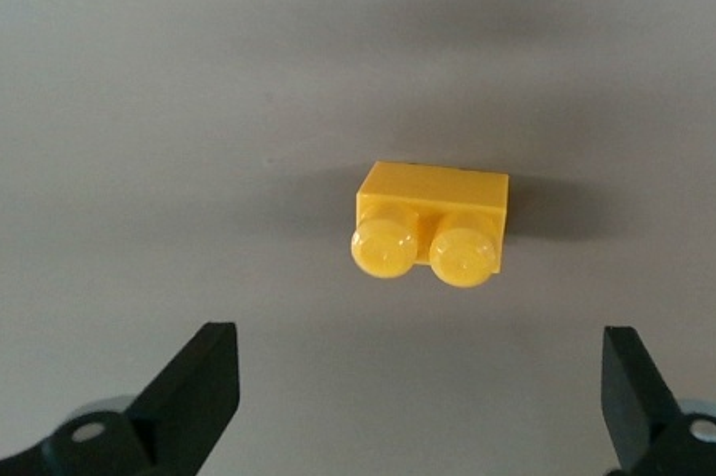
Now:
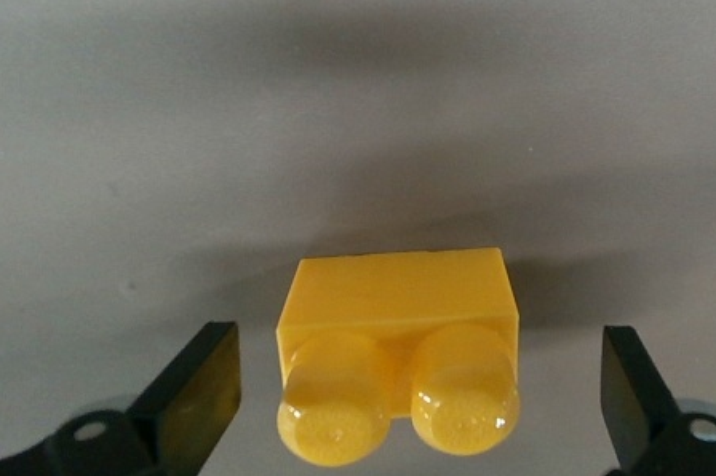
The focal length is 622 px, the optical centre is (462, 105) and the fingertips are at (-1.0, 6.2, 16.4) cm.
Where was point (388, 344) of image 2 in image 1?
[422, 218]
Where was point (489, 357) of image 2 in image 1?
[484, 231]
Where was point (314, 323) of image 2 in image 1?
[378, 195]
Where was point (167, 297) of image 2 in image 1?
[290, 171]
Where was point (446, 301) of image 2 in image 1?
[464, 195]
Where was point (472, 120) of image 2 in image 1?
[505, 84]
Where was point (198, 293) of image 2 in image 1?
[310, 172]
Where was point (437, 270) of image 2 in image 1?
[462, 180]
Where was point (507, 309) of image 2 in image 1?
[500, 207]
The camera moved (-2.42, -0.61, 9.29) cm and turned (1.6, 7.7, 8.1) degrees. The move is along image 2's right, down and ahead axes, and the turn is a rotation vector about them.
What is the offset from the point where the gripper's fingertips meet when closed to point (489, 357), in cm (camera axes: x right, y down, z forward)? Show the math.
Same point in image 1: (484, 231)
Lens distortion: small
With the camera's turn undone = (484, 231) rotated by (-1.6, -7.7, -8.1) degrees = (419, 251)
Shift in y = 251 - 357 = -106 px
Pixels from centre = 251 - 105 = 146 px
Depth = (focal length × move down - pixels from centre × move ahead) / shift = (622 × (-0.61) - 146 × 9.29) / (-106) = (-379.42 - 1356.34) / (-106) = -1735.76 / (-106) = 16.4 cm
Right of the camera = (x - centre x) × depth / focal length = (489 - 462) × 16.4 / 622 = 0.7 cm
Down from the camera = (y - centre y) × depth / focal length = (357 - 105) × 16.4 / 622 = 6.6 cm
Offset = (right, down, depth) - fingertips = (0.7, 6.6, 16.4) - (-1.0, 6.2, 16.4) = (1.7, 0.4, 0.0) cm
Between the fingers? yes
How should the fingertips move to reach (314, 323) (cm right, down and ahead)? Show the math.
Same point in image 1: (378, 195)
Lens distortion: small
With the camera's turn undone = (378, 195) rotated by (-1.6, -7.7, -8.1) degrees = (306, 233)
Shift in y = 233 - 323 = -90 px
Pixels from centre = 233 - 105 = 128 px
Depth = (focal length × move down - pixels from centre × move ahead) / shift = (622 × (-0.61) - 128 × 9.29) / (-90) = (-379.42 - 1189.12) / (-90) = -1568.54 / (-90) = 17.4 cm
Right of the camera = (x - centre x) × depth / focal length = (314 - 462) × 17.4 / 622 = -4.1 cm
Down from the camera = (y - centre y) × depth / focal length = (323 - 105) × 17.4 / 622 = 6.1 cm
Offset = (right, down, depth) - fingertips = (-4.1, 6.1, 17.4) - (-1.0, 6.2, 16.4) = (-3.1, -0.1, 1.0) cm
Between the fingers? maybe
